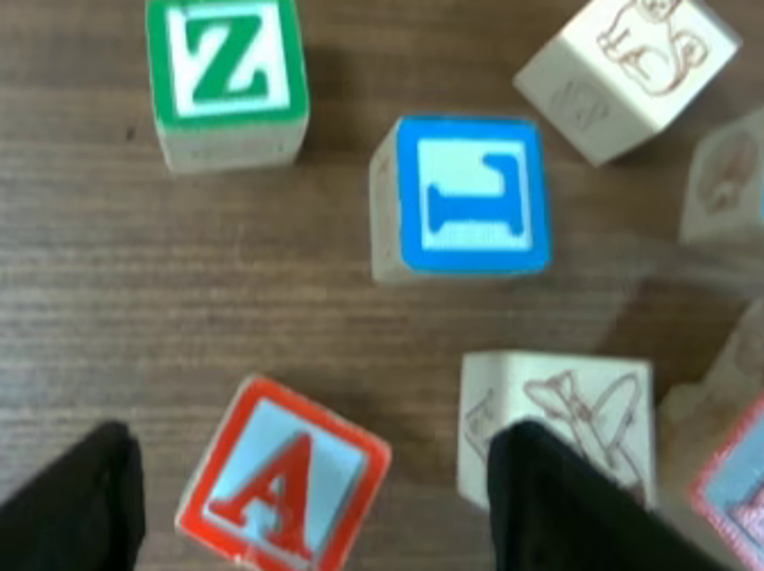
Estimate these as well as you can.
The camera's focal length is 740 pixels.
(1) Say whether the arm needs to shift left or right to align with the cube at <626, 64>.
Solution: right
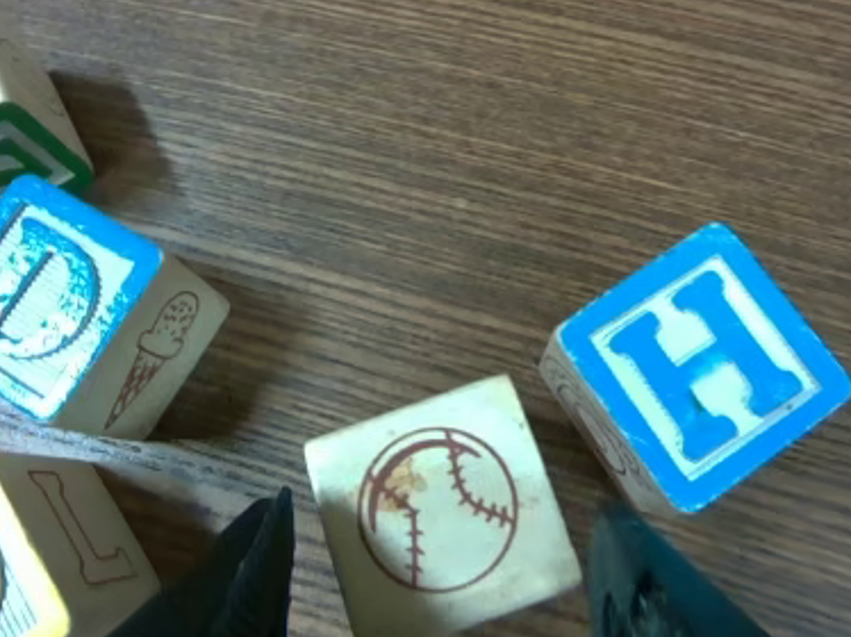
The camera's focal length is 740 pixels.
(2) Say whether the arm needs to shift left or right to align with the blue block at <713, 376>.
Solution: right
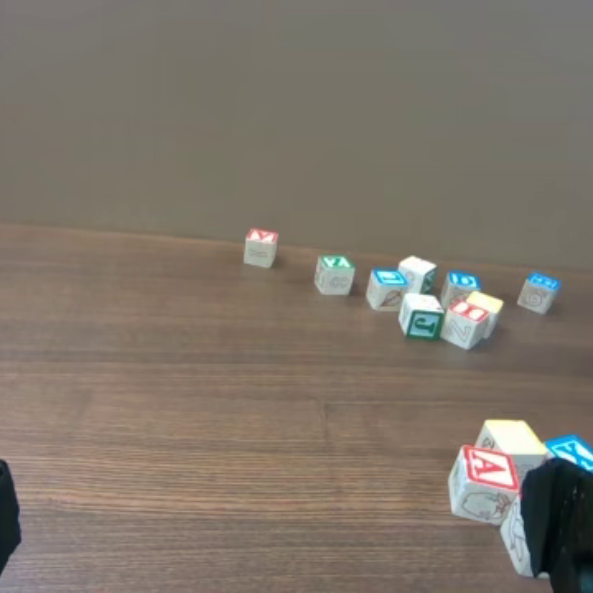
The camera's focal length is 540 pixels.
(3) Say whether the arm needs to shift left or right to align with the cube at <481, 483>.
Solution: right
